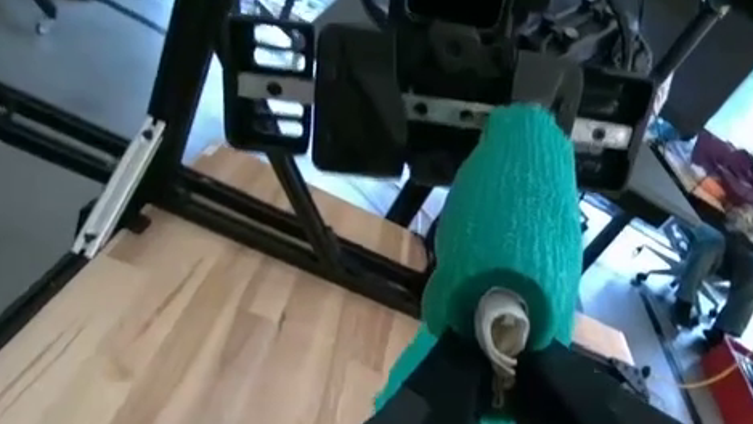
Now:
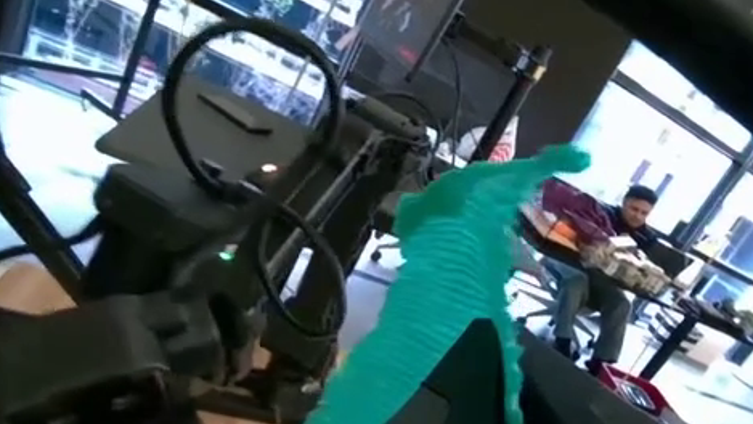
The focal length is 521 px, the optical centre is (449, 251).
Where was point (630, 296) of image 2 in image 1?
out of view
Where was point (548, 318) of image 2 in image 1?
[670, 279]
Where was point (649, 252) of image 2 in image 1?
out of view
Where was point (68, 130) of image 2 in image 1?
hidden
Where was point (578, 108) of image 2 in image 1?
[749, 55]
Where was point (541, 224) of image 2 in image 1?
[687, 177]
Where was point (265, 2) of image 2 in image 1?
out of view
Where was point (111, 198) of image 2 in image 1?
moved
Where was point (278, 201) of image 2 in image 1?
moved
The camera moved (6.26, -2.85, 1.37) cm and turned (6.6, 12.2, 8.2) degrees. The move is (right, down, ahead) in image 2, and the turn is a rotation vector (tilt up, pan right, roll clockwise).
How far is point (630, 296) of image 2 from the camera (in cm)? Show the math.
In image 1: out of view, so can't triangulate
Depth by eye ≈ 324.1 cm
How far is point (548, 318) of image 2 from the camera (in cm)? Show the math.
In image 1: (670, 279)
Lens distortion: small
With the camera's turn undone = (670, 279) rotated by (-6.6, -12.2, -8.2) degrees = (556, 313)
Parallax in x = 556 − 548 = 8 px, too small to triangulate
Depth by eye ≈ 335.3 cm
